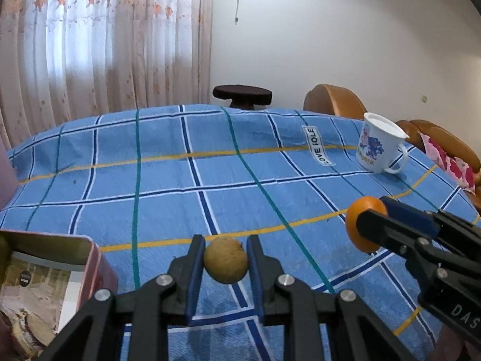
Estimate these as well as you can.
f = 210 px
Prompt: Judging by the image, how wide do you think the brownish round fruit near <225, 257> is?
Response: The brownish round fruit near <225, 257>: about 0.023 metres.

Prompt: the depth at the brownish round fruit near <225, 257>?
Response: The depth is 0.102 metres.

